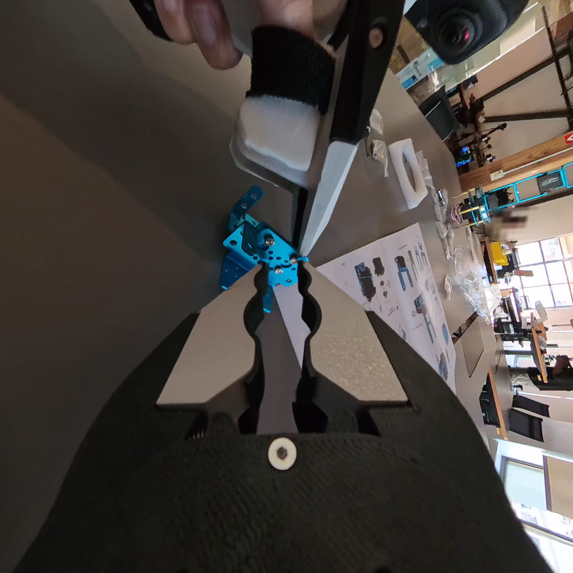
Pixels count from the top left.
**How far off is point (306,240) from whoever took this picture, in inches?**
Around 5.5 in

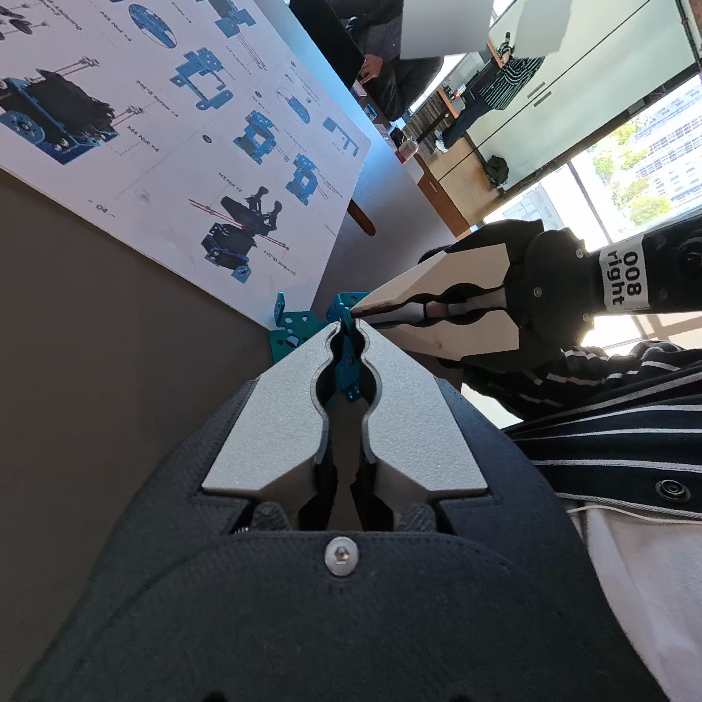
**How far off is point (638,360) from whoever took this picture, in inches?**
Around 11.2 in

